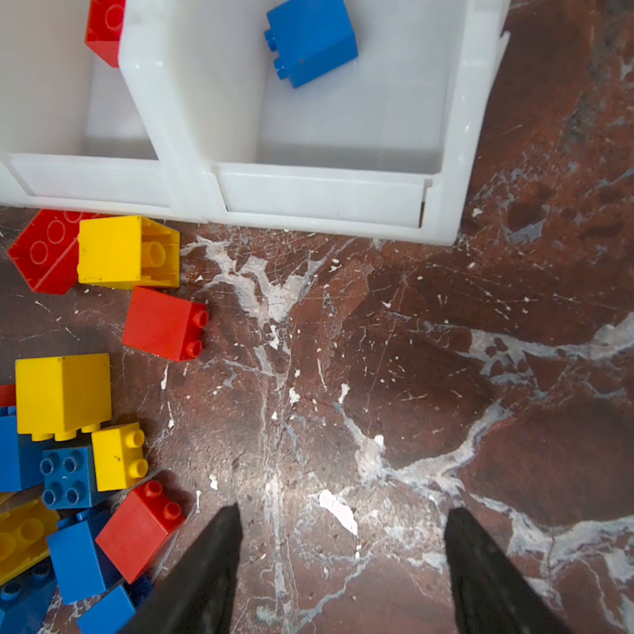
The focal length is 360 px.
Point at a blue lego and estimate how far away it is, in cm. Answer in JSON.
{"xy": [310, 34], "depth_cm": 18.0}
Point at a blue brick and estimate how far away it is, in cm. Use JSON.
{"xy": [67, 465], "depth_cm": 20.1}
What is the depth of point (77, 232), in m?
0.204
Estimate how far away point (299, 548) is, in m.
0.194
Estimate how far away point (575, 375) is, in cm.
16.8
